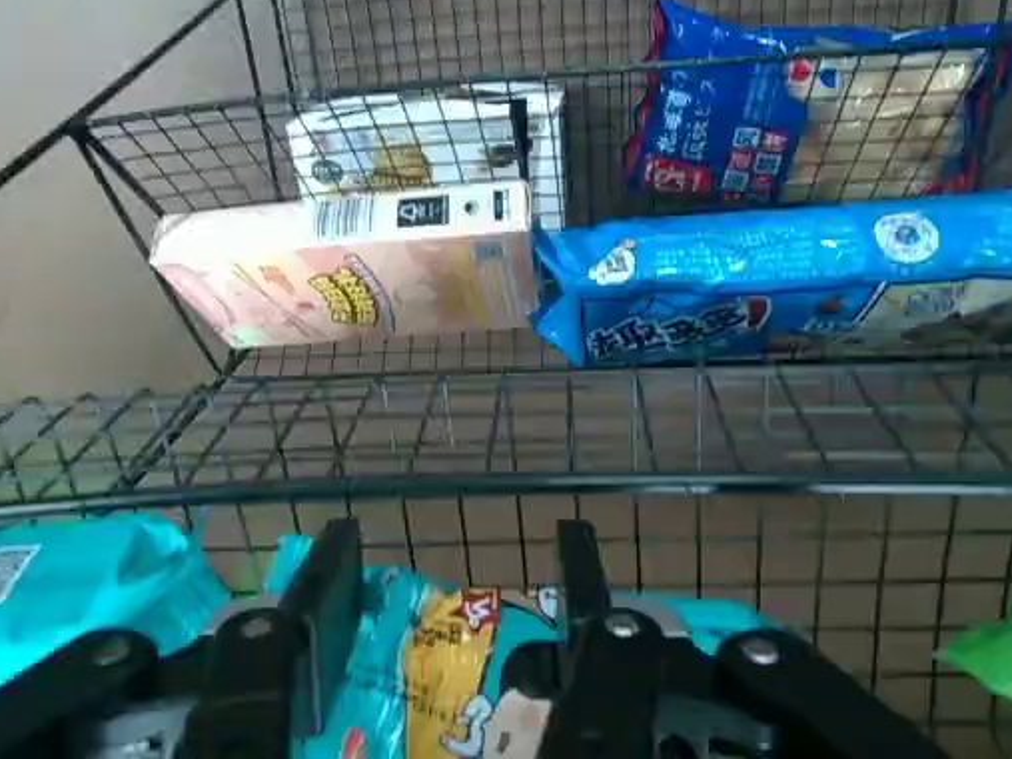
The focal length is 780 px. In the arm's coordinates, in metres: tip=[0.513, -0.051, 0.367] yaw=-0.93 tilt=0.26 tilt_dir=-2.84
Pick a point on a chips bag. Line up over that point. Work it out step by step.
Chips bag: pixel (444, 672)
Where the gripper would land: (520, 267)
Error right in the picture ≈ -0.002 m
Error up in the picture ≈ -0.018 m
Picture right, in the arm's axes = (cos(yaw), sin(yaw)) = (cos(-0.93), sin(-0.93)) = (0.598, -0.802)
Picture up, in the arm's axes = (-sin(yaw), cos(yaw)) = (0.802, 0.598)
Move = error right × picture right + error up × picture up = -0.002 × (0.598, -0.802) + (-0.018) × (0.802, 0.598) = (-0.016, -0.009) m
Target = tip + move = (0.513, -0.051) + (-0.016, -0.009) = (0.497, -0.060) m
Length of the move = √((-0.016)² + (-0.009)²) = 0.018 m
Lined up before the move (within 0.02 m)? 0.018 < 0.02, so yes
